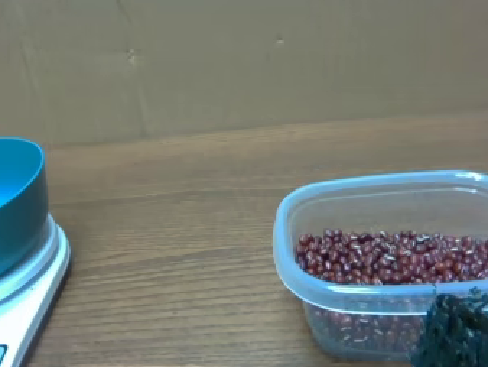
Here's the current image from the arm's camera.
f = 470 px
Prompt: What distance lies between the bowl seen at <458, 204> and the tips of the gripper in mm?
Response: 293 mm.

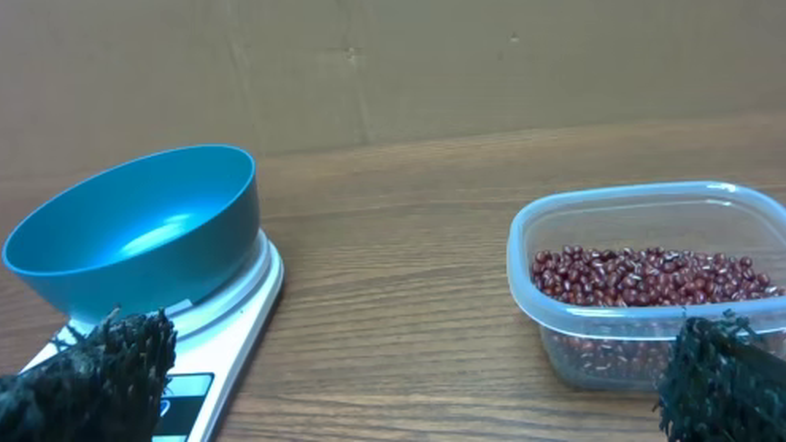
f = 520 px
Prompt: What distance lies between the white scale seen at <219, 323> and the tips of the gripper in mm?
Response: 303 mm.

